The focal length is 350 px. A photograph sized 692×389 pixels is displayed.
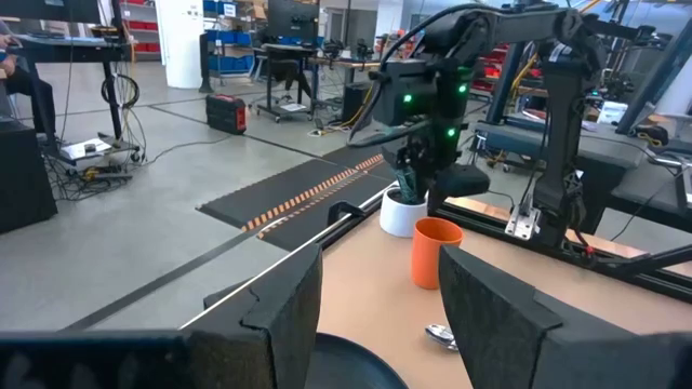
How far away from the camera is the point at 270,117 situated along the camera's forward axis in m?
4.988

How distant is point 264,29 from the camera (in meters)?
4.528

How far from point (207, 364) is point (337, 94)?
5736 millimetres

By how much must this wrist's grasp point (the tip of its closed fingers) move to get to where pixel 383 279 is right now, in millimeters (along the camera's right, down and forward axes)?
(49, 121, 492)

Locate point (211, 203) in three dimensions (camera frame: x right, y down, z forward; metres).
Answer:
(-1.030, 0.043, 2.613)

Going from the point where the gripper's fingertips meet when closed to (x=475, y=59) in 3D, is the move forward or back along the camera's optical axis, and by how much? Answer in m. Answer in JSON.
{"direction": "forward", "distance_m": 0.332}

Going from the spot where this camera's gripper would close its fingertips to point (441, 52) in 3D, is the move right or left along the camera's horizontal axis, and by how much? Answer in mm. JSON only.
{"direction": "right", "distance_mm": 108}

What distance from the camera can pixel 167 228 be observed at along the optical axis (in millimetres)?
2287

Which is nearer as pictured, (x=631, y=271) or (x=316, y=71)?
(x=631, y=271)

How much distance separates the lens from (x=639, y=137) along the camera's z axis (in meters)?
1.161

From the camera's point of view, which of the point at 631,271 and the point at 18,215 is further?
the point at 18,215

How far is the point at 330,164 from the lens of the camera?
3504mm

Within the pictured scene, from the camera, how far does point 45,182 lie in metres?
2.204

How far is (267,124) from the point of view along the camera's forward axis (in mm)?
4639

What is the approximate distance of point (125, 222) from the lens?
7.593 ft

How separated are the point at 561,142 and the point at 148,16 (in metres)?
6.850

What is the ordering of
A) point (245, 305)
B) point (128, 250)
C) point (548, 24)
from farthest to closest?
point (128, 250) → point (548, 24) → point (245, 305)

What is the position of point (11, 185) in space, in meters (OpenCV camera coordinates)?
(-1.996, -0.074, 2.049)

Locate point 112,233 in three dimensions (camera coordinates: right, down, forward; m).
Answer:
(-1.490, 0.228, 2.190)

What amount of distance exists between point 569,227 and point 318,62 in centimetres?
452.6

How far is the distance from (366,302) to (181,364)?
534mm

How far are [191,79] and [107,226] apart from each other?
404.4 cm

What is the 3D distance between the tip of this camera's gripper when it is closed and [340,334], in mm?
412

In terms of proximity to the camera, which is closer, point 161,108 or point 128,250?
point 128,250

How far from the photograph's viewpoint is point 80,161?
9.338 ft

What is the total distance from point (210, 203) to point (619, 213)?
243.3cm

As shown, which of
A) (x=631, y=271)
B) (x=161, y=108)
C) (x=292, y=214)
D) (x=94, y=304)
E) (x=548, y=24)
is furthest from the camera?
(x=161, y=108)
